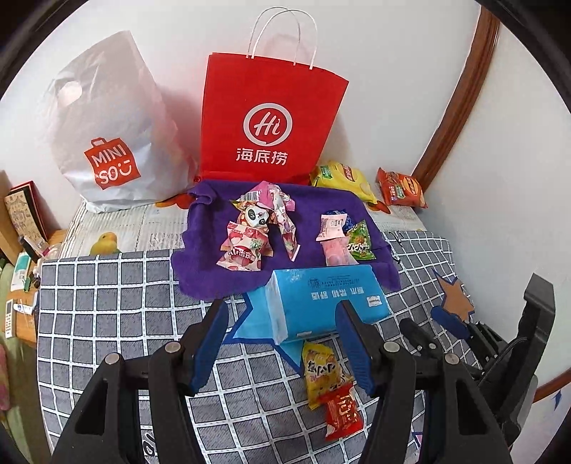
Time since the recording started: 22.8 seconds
Q1. What distance is the yellow packet at (319, 371) from the camera at?
A1. 8.5 in

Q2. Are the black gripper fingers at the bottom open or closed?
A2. Open

Q3. camera to the red paper bag at (268, 118) distance pls
A3. 12.6 in

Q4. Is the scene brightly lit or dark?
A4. Brightly lit

Q5. Given the red packet at (343, 414) and the spot at (311, 205), return the one farther from the camera.
A5. The spot at (311, 205)

Q6. From the camera, how far is the spot at (306, 434)?
A6. 7.5 in

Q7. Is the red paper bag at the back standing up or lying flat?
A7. The red paper bag is standing upright.

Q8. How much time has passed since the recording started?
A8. 22.8 seconds have passed since the recording started.

